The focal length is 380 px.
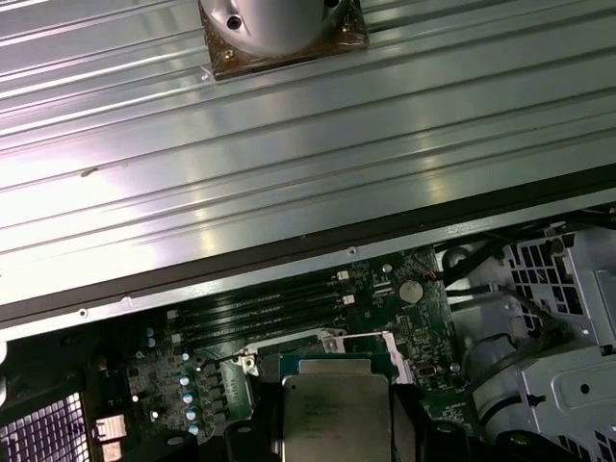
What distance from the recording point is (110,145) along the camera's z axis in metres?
0.38

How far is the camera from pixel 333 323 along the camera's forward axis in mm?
329

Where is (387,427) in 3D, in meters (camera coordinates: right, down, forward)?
(0.030, 0.071, 0.141)

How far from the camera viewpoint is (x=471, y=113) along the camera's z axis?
0.38m

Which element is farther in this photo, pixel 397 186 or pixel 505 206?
pixel 397 186

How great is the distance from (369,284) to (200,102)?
0.810 ft

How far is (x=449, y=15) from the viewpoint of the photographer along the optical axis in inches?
15.23

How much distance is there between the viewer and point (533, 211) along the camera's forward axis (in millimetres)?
186

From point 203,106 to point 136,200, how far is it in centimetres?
11.7

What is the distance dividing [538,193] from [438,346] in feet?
0.59

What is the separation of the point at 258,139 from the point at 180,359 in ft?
0.72

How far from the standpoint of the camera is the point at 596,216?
0.808ft

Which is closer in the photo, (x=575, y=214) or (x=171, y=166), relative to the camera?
(x=575, y=214)

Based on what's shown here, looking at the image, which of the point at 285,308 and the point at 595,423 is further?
the point at 285,308

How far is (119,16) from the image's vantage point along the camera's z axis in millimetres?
400

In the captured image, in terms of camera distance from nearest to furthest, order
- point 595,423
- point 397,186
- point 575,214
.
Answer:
point 595,423 → point 575,214 → point 397,186

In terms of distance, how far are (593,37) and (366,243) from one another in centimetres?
38.3

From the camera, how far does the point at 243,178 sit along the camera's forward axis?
376 mm

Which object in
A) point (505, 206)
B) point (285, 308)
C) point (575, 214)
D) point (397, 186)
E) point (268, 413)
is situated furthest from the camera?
point (397, 186)

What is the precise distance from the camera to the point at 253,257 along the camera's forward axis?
18.8 cm

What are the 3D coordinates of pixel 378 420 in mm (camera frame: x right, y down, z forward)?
(26, 69, 141)

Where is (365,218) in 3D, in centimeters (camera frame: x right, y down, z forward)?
(5.5, -1.8, 36.9)

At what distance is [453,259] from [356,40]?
23.3 cm
